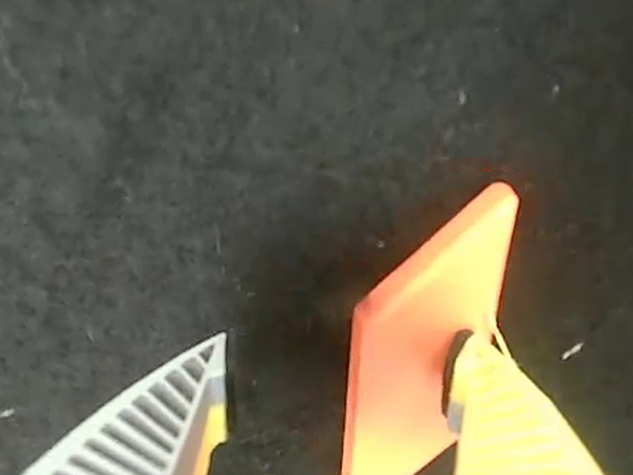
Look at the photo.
How far into the scene is the surface at (x=271, y=9), counting from the camera in cm?
Answer: about 10.6 cm
What depth does the camera see the surface at (x=108, y=145) at in cm?
Answer: about 11.3 cm
The surface at (x=61, y=435) — depth in cm?
Answer: about 13.7 cm
Length of the straight line joining the surface at (x=61, y=435) and the surface at (x=176, y=6) in cm?
Answer: about 9.2 cm
The surface at (x=172, y=430) is how far from the camera in cm?
Answer: about 9.8 cm
Work out how far the surface at (x=584, y=208) is from the camera's viewpoint. In cm, please.
Answer: about 12.3 cm
What distance is the surface at (x=176, y=6) from the camera at in cm?
Answer: about 10.5 cm
